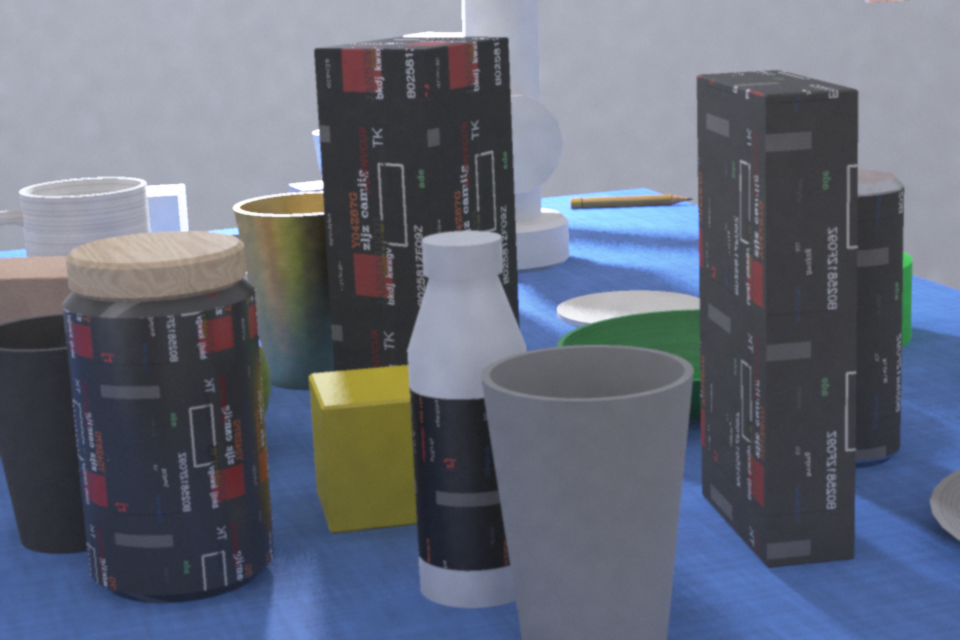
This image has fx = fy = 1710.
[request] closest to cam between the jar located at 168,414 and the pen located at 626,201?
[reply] jar
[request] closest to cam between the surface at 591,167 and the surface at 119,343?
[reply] surface at 119,343
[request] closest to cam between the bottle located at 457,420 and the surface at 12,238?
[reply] bottle located at 457,420
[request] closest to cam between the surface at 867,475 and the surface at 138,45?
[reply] surface at 867,475
